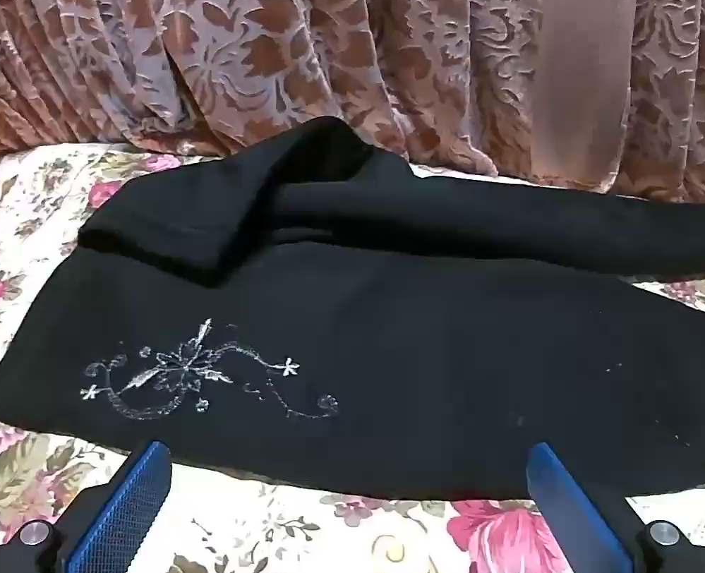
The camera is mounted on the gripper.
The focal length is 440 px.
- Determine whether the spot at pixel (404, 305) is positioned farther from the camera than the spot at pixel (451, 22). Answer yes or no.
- No.
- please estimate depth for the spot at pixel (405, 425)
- It's about 21.0 cm away.
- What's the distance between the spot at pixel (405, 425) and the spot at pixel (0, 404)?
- ~26.1 cm
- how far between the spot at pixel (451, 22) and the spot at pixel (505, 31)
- roughly 9.5 cm
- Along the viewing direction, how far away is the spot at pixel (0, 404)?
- 21.1 cm, roughly.
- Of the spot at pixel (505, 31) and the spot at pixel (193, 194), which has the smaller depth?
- The spot at pixel (193, 194) is closer.
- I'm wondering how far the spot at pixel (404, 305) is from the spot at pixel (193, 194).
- Roughly 18.0 cm in a straight line.
